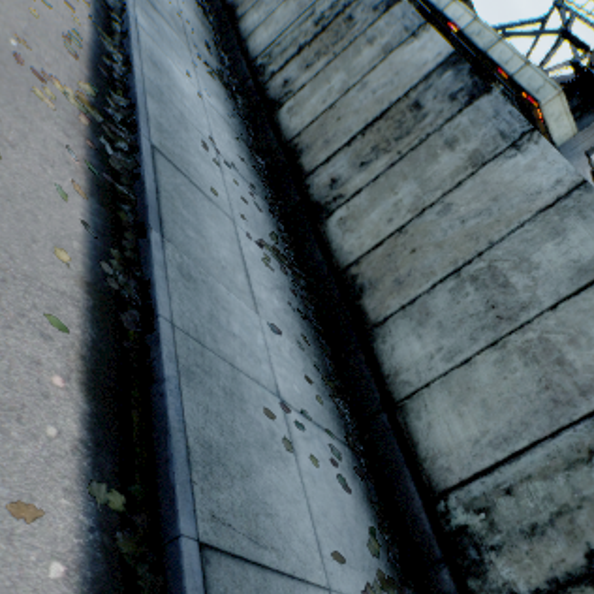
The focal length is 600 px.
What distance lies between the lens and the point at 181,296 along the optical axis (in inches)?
200

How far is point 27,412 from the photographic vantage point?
123 inches

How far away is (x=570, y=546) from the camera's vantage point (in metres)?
4.62

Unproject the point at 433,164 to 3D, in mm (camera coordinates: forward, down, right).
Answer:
(8399, -1673, 1815)

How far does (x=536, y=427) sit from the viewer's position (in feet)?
17.7

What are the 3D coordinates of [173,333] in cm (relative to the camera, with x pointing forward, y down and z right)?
(456, 31, -92)

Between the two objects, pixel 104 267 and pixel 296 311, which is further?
pixel 296 311

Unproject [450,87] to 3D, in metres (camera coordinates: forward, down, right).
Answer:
(9.10, -2.84, 2.16)

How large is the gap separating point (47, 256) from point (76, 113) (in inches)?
97.8

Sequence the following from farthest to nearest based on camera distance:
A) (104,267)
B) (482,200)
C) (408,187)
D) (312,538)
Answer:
(408,187) > (482,200) > (104,267) > (312,538)

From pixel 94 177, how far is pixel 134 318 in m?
1.69

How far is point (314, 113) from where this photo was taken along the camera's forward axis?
436 inches

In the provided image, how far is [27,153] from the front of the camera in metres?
4.91

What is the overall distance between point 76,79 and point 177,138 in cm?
138

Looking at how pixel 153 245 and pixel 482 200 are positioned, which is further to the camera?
pixel 482 200

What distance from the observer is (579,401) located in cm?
530

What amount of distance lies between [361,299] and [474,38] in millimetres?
20377

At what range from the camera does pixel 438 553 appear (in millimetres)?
5197

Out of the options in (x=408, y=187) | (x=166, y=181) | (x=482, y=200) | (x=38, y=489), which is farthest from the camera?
(x=408, y=187)

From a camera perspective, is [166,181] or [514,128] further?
[514,128]

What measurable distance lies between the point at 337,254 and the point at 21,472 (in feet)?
20.4

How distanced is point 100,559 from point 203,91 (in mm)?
9231

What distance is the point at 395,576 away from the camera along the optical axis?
509 cm
